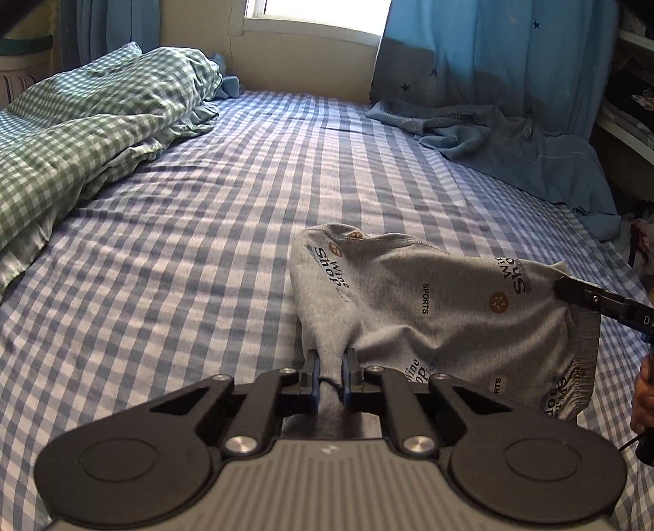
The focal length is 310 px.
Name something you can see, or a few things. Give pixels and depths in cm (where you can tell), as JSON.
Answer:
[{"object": "pants", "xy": [327, 245]}, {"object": "green checked duvet", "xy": [82, 135]}, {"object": "blue curtain", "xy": [491, 53], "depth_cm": 77.0}, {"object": "blue checked bed", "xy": [184, 245], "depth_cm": 32.7}, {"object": "blue blanket", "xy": [511, 151], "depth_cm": 80.0}]

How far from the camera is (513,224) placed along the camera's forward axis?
0.529m

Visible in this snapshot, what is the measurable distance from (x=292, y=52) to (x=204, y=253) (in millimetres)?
910

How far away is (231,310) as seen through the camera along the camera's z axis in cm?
27.9

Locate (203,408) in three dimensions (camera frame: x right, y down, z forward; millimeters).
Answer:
(-34, 33, 70)

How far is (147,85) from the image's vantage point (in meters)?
0.400

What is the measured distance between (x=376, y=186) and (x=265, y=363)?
37.7 centimetres

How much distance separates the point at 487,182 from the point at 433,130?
0.816ft

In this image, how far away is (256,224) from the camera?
1.229ft

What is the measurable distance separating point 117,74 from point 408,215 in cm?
68.6

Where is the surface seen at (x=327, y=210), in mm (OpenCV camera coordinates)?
(-4, -101, 420)

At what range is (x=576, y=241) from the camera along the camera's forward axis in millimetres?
575

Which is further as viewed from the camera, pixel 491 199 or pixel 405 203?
pixel 491 199

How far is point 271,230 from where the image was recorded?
36.9cm

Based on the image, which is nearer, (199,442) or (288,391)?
(199,442)

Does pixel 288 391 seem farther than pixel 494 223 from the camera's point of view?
No

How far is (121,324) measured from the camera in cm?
24.1

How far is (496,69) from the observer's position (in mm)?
812
